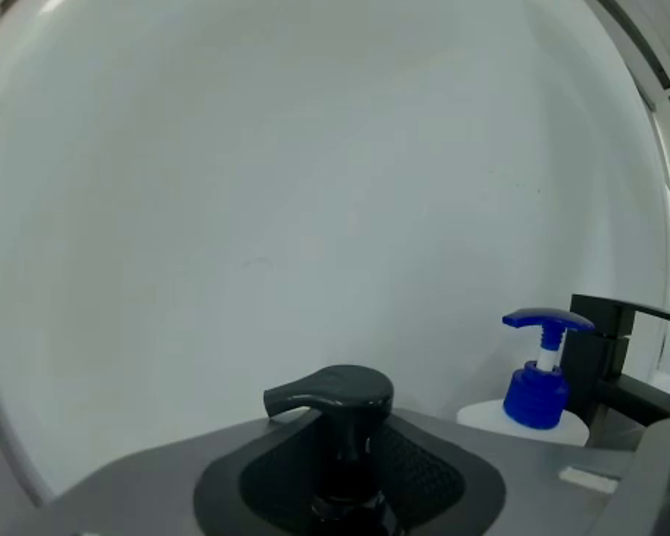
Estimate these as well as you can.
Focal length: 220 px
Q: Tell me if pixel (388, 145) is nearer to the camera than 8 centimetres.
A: no
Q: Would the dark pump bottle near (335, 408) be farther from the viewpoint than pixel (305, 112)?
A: no
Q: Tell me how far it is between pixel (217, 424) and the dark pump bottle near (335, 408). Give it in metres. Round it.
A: approximately 0.12 metres
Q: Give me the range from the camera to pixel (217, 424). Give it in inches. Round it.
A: approximately 5 inches
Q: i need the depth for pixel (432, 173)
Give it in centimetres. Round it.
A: approximately 15 centimetres
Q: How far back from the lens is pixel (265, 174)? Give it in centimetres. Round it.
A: approximately 14 centimetres
